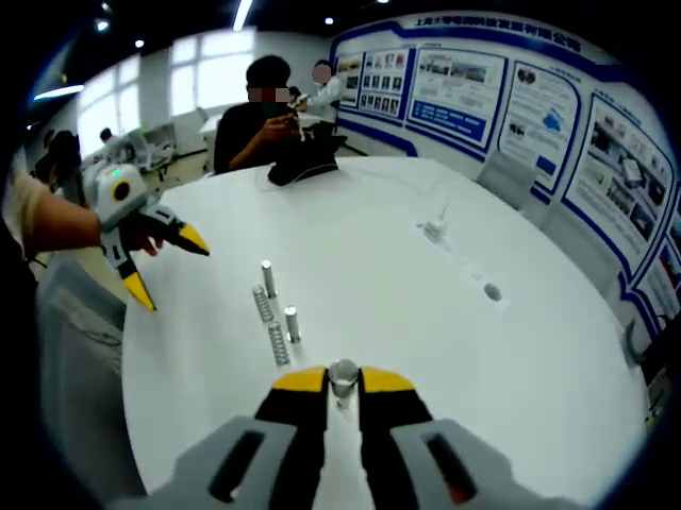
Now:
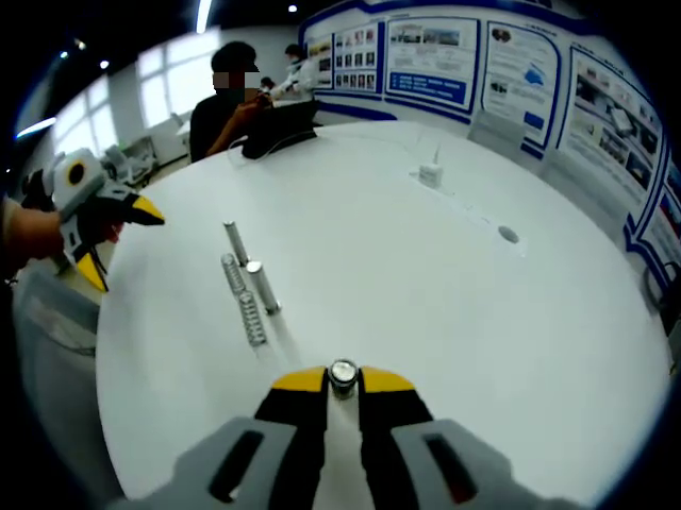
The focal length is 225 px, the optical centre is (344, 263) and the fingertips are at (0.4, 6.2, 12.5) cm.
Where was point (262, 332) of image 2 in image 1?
[285, 355]
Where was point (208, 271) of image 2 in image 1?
[236, 292]
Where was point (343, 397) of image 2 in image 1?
[343, 398]
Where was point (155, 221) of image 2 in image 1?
[200, 251]
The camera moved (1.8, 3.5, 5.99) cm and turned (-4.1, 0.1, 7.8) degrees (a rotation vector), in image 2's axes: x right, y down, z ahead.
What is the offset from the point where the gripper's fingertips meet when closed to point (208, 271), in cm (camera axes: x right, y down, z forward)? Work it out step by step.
Match in image 1: (236, 292)
Lens distortion: too large to triangulate
Estimated depth ≈ 22.4 cm
Right of the camera ≈ -15.6 cm
Down from the camera ≈ 1.0 cm
From the fingertips = (right, down, depth) − fingertips = (-15.6, 1.0, 22.4) − (0.4, 6.2, 12.5) = (-16.0, -5.2, 9.9) cm
Is that point where the fingertips would close? no
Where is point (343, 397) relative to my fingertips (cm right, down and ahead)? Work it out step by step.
Match in image 1: (343, 398)
Lens distortion: too large to triangulate
Estimated depth ≈ 13.6 cm
Right of the camera ≈ -0.1 cm
Down from the camera ≈ 9.4 cm
From the fingertips = (right, down, depth) − fingertips = (-0.1, 9.4, 13.6) − (0.4, 6.2, 12.5) = (-0.5, 3.2, 1.1) cm
Is that point where the fingertips would close? no
